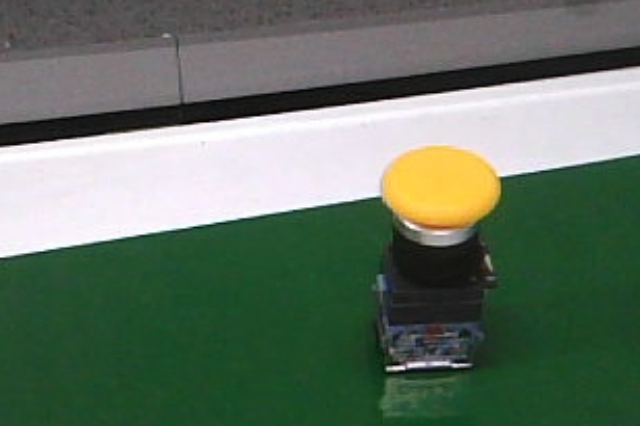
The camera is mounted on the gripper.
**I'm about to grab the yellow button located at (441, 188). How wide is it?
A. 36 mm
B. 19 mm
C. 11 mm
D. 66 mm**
A.

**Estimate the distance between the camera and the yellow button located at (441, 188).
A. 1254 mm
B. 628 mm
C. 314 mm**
C.

